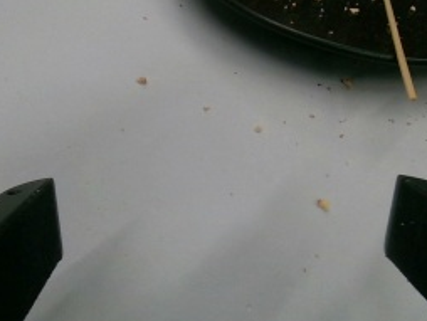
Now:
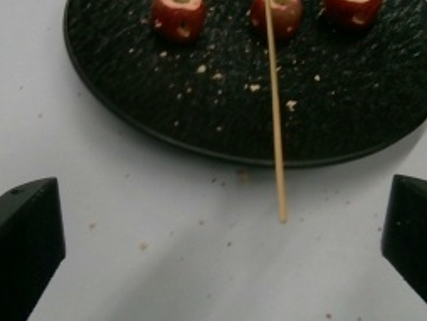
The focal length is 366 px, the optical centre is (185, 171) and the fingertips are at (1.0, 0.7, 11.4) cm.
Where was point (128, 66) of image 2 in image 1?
out of view
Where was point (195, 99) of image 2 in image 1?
[302, 12]
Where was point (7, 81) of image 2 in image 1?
out of view
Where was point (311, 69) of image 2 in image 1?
[408, 1]
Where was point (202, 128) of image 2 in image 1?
[315, 30]
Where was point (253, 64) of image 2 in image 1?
out of view
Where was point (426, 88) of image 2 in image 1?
out of view
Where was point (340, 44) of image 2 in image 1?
out of view
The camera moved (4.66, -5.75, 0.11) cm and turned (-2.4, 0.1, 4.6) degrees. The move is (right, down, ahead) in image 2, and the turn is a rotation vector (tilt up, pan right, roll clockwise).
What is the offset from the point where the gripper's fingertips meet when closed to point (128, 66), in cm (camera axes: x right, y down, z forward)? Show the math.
Same point in image 1: out of view, so can't triangulate
Depth ≈ 18.6 cm
Right of the camera = (x - centre x) · depth / focal length = (128 - 185) · 18.6 / 366 = -2.9 cm
Down from the camera = (y - centre y) · depth / focal length = (66 - 171) · 18.6 / 366 = -5.3 cm
Offset = (right, down, depth) - fingertips = (-2.9, -5.3, 18.6) - (1.0, 0.7, 11.4) = (-3.9, -6.0, 7.2) cm
Between the fingers? no
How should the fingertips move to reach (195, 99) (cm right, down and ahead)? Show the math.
Same point in image 1: (302, 12)
Lens distortion: small
Without the rotation = (302, 12) rotated by (2.4, -0.1, -4.6) degrees = (290, -16)
Shift in y = -16 - 99 = -115 px
Pixels from centre = -16 - 171 = -187 px
Depth = (focal length · move down - pixels from centre · move ahead) / shift = (366 · (-5.75) - (-187) · 0.11) / (-115) = (-2104.5 - (-20.57)) / (-115) = -2083.93 / (-115) = 18.1 cm
Right of the camera = (x - centre x) · depth / focal length = (195 - 185) · 18.1 / 366 = 0.5 cm
Down from the camera = (y - centre y) · depth / focal length = (99 - 171) · 18.1 / 366 = -3.6 cm
Offset = (right, down, depth) - fingertips = (0.5, -3.6, 18.1) - (1.0, 0.7, 11.4) = (-0.5, -4.3, 6.7) cm
Between the fingers? no
